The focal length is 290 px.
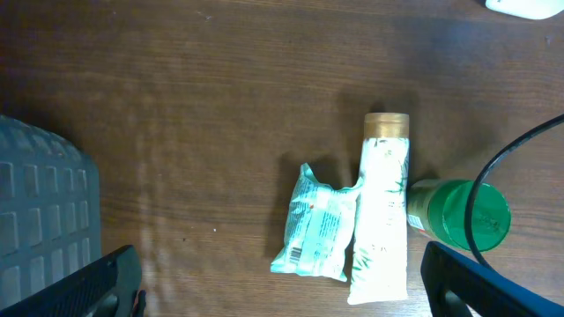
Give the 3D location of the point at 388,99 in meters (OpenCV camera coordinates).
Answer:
(0.130, -0.075, 0.354)

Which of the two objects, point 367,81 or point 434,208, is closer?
point 434,208

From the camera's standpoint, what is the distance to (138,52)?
345 mm

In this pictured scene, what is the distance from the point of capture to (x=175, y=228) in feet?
1.09

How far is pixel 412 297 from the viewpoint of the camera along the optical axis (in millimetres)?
339

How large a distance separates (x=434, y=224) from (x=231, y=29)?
316 millimetres

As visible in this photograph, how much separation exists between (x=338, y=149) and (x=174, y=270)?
0.24m

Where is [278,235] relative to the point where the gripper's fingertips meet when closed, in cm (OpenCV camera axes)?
(-0.5, 5.6, 24.2)

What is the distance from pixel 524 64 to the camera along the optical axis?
1.194ft

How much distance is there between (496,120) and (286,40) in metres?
0.28

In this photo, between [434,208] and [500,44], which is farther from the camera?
[500,44]

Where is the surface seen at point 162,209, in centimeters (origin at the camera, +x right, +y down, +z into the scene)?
(-14.1, 5.8, 33.3)

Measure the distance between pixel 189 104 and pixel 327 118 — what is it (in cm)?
16.7

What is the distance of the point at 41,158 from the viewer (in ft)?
0.74

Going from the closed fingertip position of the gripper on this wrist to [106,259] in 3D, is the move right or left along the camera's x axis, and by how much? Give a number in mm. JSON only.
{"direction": "left", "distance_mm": 50}

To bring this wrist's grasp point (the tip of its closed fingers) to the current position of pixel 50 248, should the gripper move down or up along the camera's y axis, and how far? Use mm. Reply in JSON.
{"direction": "down", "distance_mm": 38}

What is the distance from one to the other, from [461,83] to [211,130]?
318 millimetres

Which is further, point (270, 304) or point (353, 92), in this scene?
point (353, 92)

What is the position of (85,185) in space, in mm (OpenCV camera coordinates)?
(-205, 27, 294)

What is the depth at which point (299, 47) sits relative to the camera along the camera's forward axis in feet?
1.16

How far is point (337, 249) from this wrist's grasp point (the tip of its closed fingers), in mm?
230

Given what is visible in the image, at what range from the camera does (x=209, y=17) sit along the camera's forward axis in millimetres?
352

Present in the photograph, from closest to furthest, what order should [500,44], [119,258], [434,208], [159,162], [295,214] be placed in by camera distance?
[119,258] → [434,208] → [295,214] → [159,162] → [500,44]

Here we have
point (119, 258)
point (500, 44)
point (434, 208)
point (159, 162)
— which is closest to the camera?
point (119, 258)

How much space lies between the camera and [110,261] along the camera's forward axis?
0.269 feet

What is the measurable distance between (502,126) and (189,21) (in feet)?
1.36

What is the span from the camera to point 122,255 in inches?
3.41
